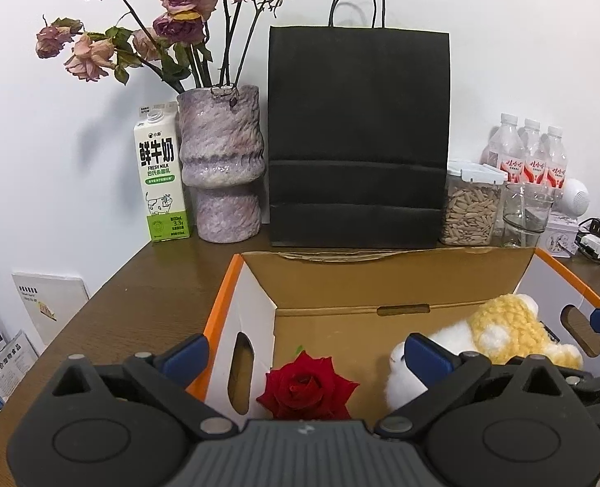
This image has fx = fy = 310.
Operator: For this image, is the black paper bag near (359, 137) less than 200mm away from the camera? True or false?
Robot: False.
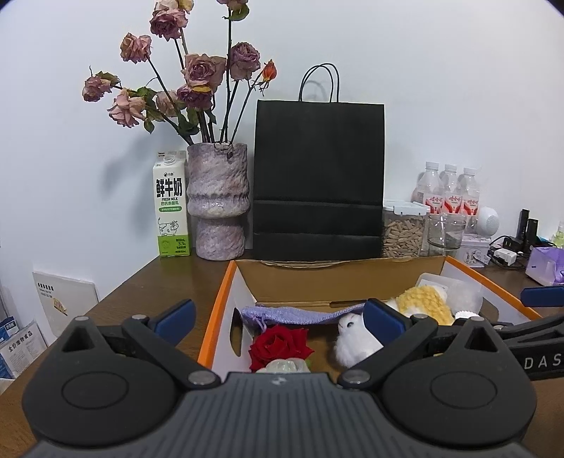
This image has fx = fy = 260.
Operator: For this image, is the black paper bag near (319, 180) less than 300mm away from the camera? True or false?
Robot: False.
